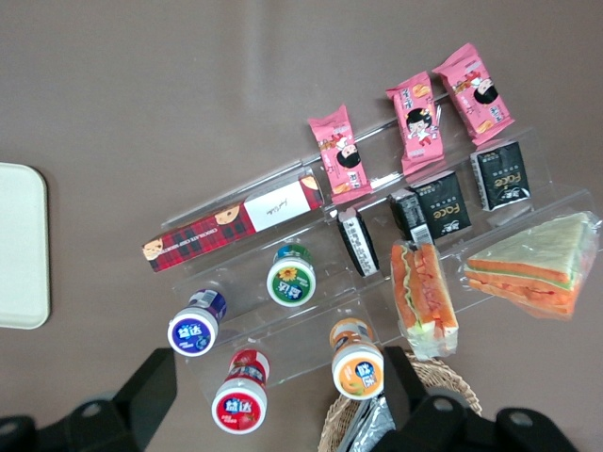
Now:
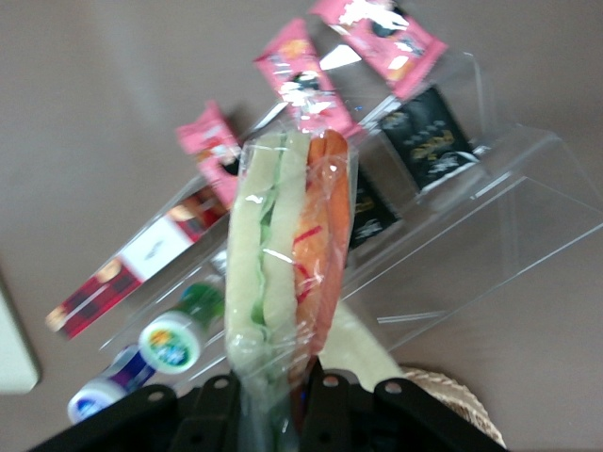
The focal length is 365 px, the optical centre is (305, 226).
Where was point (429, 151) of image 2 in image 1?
[505, 183]
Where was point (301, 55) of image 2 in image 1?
[423, 96]
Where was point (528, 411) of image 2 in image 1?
[489, 402]
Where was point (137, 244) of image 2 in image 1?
[263, 198]
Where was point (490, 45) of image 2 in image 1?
[527, 129]
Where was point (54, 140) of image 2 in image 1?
[167, 97]
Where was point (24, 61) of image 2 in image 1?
[168, 25]
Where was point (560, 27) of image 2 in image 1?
[568, 131]
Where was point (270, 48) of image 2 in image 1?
[403, 85]
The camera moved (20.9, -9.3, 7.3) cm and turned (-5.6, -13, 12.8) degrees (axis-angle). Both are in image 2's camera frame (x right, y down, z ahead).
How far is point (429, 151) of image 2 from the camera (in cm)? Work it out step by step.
Same point in image 1: (505, 183)
Lens distortion: small
With the camera's turn undone = (505, 183) rotated by (5.6, 13, -12.8) degrees = (614, 73)
Shift in x = 614 − 429 = 185 px
Pixels from centre = 614 − 305 = 309 px
Depth = (focal length × move right − pixels from centre × move ahead) / shift = (365 × 20.9 − 309 × 7.3) / 185 = (7628.5 − 2255.7) / 185 = 5372.8 / 185 = 29.0 cm
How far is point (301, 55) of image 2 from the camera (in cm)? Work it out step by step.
Same point in image 1: (423, 96)
Lens distortion: small
With the camera's turn undone = (423, 96) rotated by (5.6, 13, -12.8) degrees = (489, 2)
Shift in x = 489 − 301 = 188 px
Pixels from centre = 489 − 305 = 184 px
Depth = (focal length × move right − pixels from centre × move ahead) / shift = (365 × 20.9 − 184 × 7.3) / 188 = (7628.5 − 1343.2) / 188 = 6285.3 / 188 = 33.4 cm
